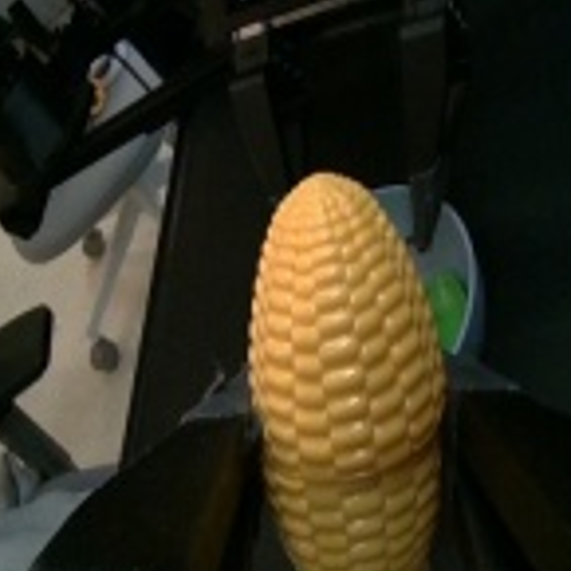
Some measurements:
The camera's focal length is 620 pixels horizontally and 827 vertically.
**Question:** Camera-to-corn located at (348, 399) range in mm? Just the number.
**Answer:** 106

**Question:** What is the direct line distance between the point at (45, 277) and the corn located at (348, 399) in mm? Just the number.
**Answer:** 2329

**Question:** Which is the more distant of the point at (348, 372) and the point at (88, 533)?
**Answer:** point at (348, 372)

**Question:** Could you estimate how far the point at (486, 454) is from the camera in mm? Just the number.
**Answer:** 101

**Question:** how much further is the point at (569, 104) than the point at (478, 537) from the cam
Answer in mm. Just the number.
**Answer:** 291

**Question:** How far away from the viewer does the point at (569, 557) sit in mm? Just the number.
**Answer:** 74

**Question:** Estimate depth: the point at (45, 277). Answer in mm. Just the number.
**Answer:** 2265

